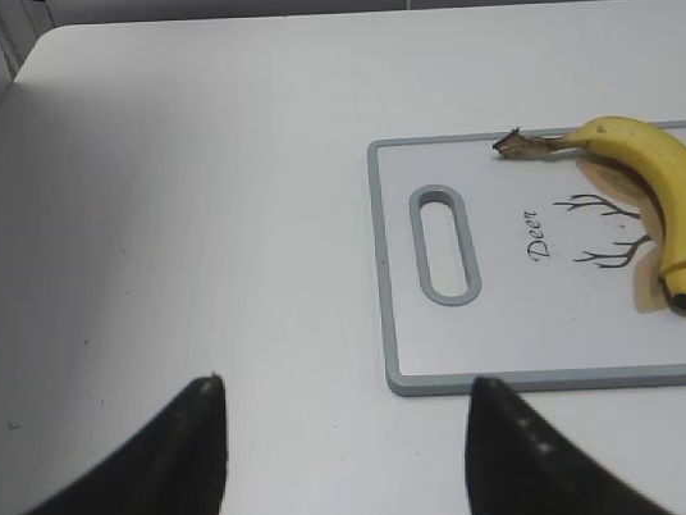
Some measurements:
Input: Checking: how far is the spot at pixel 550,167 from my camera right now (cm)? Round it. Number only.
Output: 49
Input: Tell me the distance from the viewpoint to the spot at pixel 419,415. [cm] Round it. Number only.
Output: 36
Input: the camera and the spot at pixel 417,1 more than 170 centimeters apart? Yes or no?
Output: no
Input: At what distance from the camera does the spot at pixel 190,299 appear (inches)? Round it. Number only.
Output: 17
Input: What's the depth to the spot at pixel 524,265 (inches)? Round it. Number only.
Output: 17
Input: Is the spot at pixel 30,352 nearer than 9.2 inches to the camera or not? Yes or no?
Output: no
